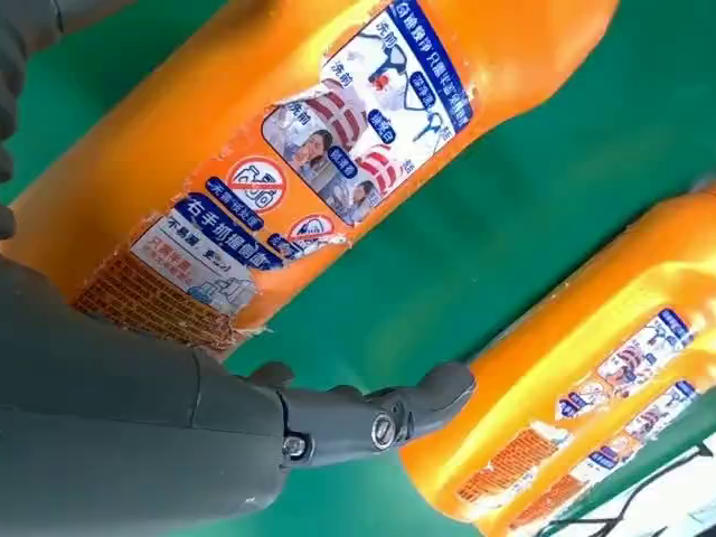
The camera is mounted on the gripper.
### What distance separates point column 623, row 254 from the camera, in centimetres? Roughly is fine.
26 centimetres

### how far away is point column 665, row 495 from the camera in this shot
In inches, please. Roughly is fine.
24 inches

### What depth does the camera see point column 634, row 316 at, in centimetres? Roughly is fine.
25 centimetres

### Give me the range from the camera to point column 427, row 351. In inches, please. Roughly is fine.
12 inches

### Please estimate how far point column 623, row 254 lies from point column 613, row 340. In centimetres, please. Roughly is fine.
5 centimetres

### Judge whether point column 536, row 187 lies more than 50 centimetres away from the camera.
No

